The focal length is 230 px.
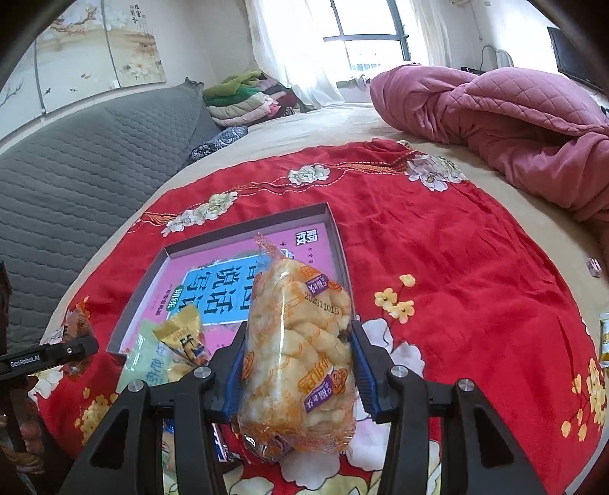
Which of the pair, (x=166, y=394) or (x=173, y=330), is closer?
(x=166, y=394)

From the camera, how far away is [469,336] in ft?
0.51

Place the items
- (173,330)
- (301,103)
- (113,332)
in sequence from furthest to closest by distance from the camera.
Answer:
(301,103) > (113,332) > (173,330)

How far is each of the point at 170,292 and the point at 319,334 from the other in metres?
0.30

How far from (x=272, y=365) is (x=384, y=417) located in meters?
0.04

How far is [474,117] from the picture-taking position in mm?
374

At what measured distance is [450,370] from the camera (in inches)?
5.55

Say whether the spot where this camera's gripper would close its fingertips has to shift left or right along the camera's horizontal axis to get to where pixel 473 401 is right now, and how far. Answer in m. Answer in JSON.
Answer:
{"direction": "right", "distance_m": 0.056}

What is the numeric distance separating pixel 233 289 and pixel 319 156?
16.76 inches

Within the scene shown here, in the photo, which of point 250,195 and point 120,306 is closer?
point 120,306

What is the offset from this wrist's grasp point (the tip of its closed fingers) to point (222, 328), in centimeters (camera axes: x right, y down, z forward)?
(-8.8, 3.1, 11.0)

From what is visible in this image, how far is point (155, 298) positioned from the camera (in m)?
0.31

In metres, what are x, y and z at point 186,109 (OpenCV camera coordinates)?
(-0.768, -1.049, 1.162)

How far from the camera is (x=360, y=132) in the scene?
0.72m

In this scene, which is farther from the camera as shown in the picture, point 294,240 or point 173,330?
point 294,240

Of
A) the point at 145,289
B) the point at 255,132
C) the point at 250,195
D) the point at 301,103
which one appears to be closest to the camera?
the point at 145,289

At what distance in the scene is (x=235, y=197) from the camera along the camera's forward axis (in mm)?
489

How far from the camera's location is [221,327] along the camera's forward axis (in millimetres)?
239

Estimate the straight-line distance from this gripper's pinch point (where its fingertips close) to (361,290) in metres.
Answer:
0.12

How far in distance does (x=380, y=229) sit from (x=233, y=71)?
8.564 ft

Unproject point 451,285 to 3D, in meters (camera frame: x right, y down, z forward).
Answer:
(0.161, 0.020, 0.214)

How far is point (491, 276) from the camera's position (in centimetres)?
19.8

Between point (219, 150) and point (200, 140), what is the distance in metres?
0.37

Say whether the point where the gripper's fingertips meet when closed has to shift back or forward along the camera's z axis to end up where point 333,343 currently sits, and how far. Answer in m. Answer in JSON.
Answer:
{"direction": "back", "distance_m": 0.037}

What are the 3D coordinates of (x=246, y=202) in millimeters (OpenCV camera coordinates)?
(-112, -129, 449)

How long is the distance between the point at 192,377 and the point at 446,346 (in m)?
0.18

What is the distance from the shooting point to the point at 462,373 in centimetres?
13.5
